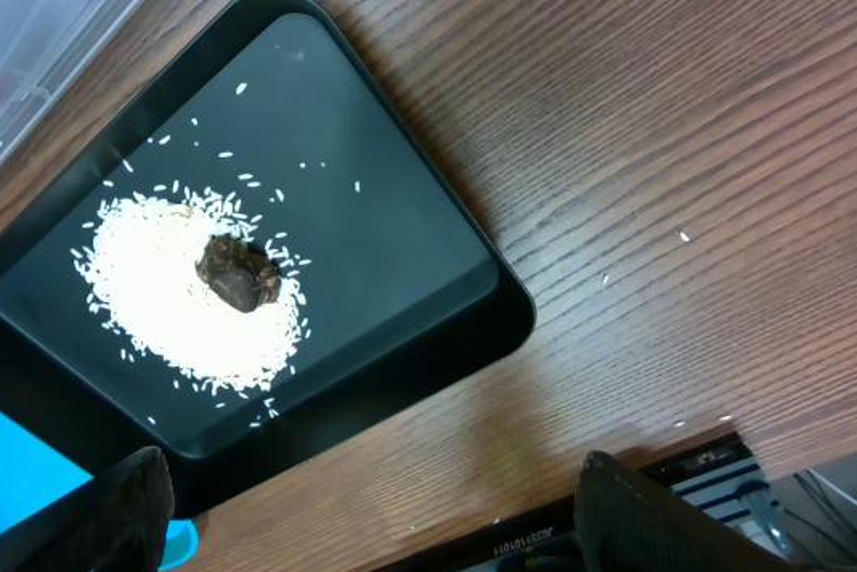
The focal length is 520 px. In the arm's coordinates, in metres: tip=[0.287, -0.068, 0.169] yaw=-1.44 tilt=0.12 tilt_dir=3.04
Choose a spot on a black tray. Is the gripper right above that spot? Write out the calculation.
Black tray: at (419, 302)
Spot straight below the gripper: (383, 167)
Gap right in the picture ≈ 0.020 m
Gap up in the picture ≈ -0.075 m
Picture right, in the arm's axes = (cos(yaw), sin(yaw)) = (cos(-1.44), sin(-1.44)) = (0.130, -0.991)
Picture up, in the arm's axes = (-sin(yaw), cos(yaw)) = (0.991, 0.130)
Move = gap right × picture right + gap up × picture up = 0.020 × (0.130, -0.991) + (-0.075) × (0.991, 0.130) = (-0.072, -0.030) m
New position = tip + move = (0.287, -0.068) + (-0.072, -0.030) = (0.215, -0.098) m
Distance to move = √((-0.072)² + (-0.030)²) = 0.078 m
Lined up (within 0.02 m)? 0.078 ≥ 0.02, so no
